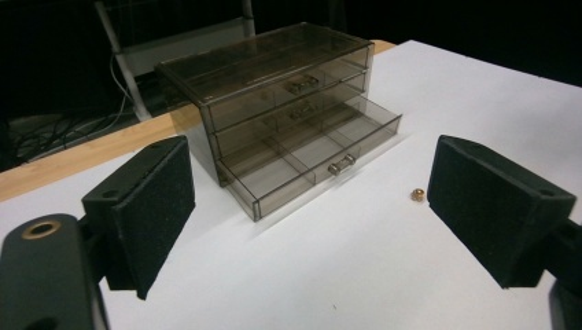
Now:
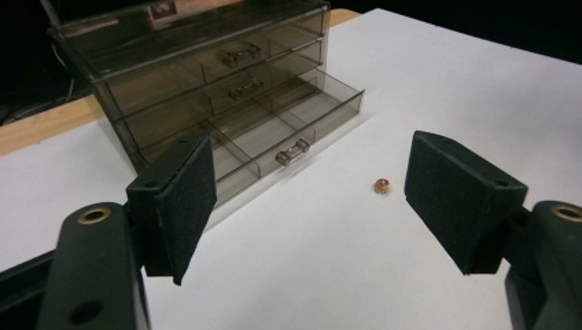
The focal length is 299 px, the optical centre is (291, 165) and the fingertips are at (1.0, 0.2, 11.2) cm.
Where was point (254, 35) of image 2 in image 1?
[314, 69]
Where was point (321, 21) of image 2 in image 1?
[366, 56]
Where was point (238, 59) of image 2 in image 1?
[301, 89]
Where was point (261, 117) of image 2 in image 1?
[312, 135]
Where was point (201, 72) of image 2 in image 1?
[272, 98]
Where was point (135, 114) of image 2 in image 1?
[223, 130]
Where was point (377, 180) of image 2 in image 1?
[413, 189]
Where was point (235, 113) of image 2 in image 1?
[292, 131]
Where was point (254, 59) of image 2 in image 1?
[313, 88]
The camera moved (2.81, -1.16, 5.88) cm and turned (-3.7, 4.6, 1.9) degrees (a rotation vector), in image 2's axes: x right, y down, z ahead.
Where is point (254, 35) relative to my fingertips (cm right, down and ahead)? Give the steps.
In image 1: (314, 69)
Lens distortion: small
Without the rotation = (314, 69) rotated by (3.7, -4.6, -1.9) degrees = (287, 47)
Parallax in x = 287 - 254 = 33 px
Pixels from centre = 287 - 291 = -4 px
Depth = (focal length * move right - pixels from centre * move ahead) / parallax = (299 * 2.81 - (-4) * 5.88) / 33 = (840.19 - (-23.52)) / 33 = 863.71 / 33 = 26.2 cm
Right of the camera = (x - centre x) * depth / focal length = (254 - 291) * 26.2 / 299 = -3.2 cm
Down from the camera = (y - centre y) * depth / focal length = (35 - 165) * 26.2 / 299 = -11.4 cm
Offset = (right, down, depth) - fingertips = (-3.2, -11.4, 26.2) - (1.0, 0.2, 11.2) = (-4.2, -11.6, 15.0) cm
Between the fingers? no
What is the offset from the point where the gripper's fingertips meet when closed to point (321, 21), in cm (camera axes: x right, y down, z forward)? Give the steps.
In image 1: (366, 56)
Lens distortion: small
Without the rotation = (366, 56) rotated by (3.7, -4.6, -1.9) degrees = (339, 33)
Parallax in x = 339 - 321 = 18 px
Pixels from centre = 339 - 291 = 48 px
Depth = (focal length * move right - pixels from centre * move ahead) / parallax = (299 * 2.81 - 48 * 5.88) / 18 = (840.19 - 282.24) / 18 = 557.95 / 18 = 31.0 cm
Right of the camera = (x - centre x) * depth / focal length = (321 - 291) * 31.0 / 299 = 3.1 cm
Down from the camera = (y - centre y) * depth / focal length = (21 - 165) * 31.0 / 299 = -14.9 cm
Offset = (right, down, depth) - fingertips = (3.1, -14.9, 31.0) - (1.0, 0.2, 11.2) = (2.1, -15.1, 19.8) cm
Between the fingers? no
